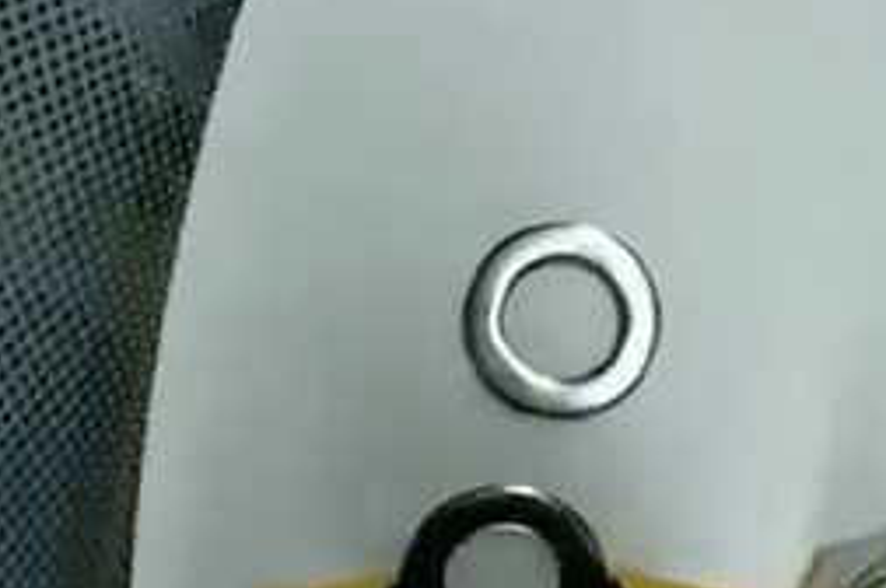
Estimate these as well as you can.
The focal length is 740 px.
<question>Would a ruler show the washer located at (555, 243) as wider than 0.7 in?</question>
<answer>Yes.</answer>
